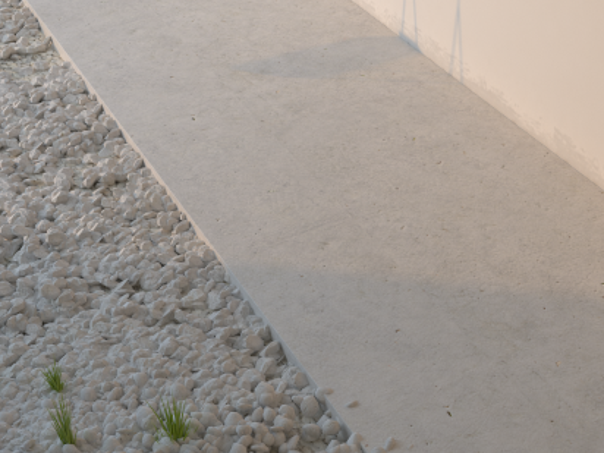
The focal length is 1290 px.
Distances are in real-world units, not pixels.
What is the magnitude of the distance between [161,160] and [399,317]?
111 cm

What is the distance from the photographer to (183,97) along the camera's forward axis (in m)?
4.36

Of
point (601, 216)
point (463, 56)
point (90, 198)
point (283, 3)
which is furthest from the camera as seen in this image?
point (283, 3)

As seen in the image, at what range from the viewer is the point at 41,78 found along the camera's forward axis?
4603 mm

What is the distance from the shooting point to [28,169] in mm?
4057

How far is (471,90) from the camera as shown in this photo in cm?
428

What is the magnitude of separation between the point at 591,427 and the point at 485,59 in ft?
5.40

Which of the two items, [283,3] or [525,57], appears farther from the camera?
[283,3]

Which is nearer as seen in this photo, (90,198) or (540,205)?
(540,205)

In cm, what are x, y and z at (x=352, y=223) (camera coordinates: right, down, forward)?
(14, -1, 360)

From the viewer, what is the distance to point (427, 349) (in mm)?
3083

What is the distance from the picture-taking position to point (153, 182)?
3.92 metres

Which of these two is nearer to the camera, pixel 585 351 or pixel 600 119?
pixel 585 351

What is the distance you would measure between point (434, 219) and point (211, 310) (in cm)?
68

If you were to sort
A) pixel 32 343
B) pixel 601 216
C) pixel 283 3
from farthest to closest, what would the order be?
pixel 283 3 > pixel 601 216 > pixel 32 343

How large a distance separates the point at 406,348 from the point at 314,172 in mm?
922

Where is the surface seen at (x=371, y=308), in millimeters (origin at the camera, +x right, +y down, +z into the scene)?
(174, 206, 3243)

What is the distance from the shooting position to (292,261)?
345 centimetres

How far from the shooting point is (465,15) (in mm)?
4213

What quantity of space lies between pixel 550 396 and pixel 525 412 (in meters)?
0.08

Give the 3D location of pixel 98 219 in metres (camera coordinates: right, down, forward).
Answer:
(-0.59, -0.02, 3.78)

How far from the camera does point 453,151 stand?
394 centimetres

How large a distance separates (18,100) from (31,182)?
54 centimetres
